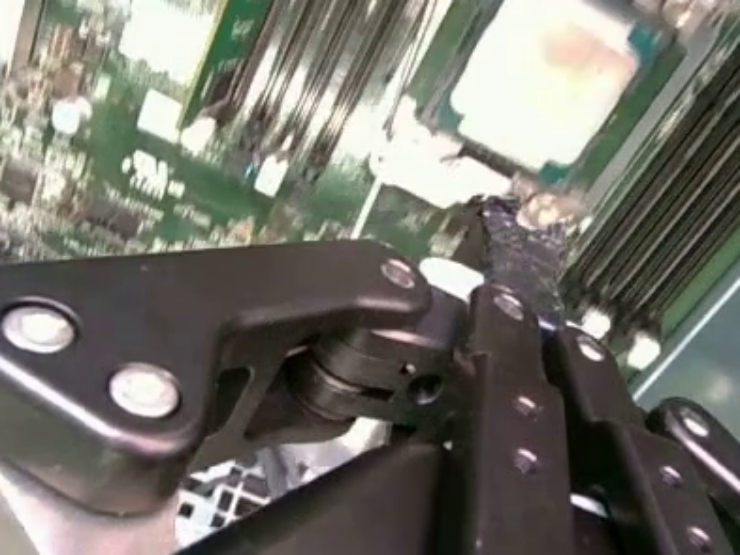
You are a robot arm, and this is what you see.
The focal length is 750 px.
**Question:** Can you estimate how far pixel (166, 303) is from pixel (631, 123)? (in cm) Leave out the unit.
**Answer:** 17.7

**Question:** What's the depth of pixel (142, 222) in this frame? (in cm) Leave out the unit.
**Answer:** 26.0

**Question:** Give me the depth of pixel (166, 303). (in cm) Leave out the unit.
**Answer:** 8.5

